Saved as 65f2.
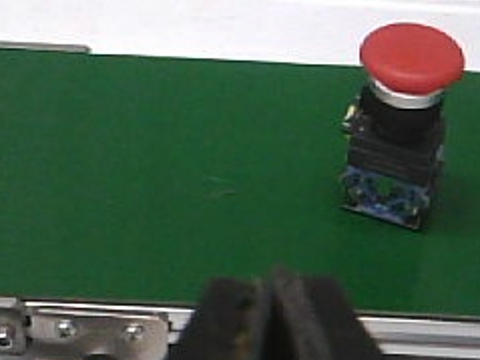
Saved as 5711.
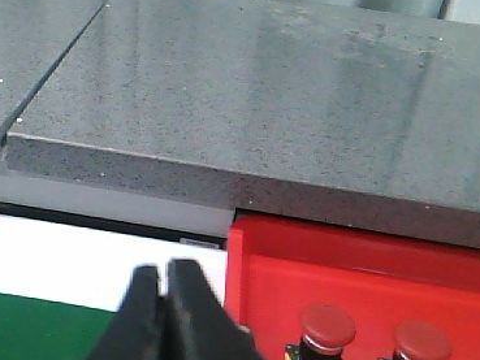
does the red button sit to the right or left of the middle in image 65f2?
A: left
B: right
B
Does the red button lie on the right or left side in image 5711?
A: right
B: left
A
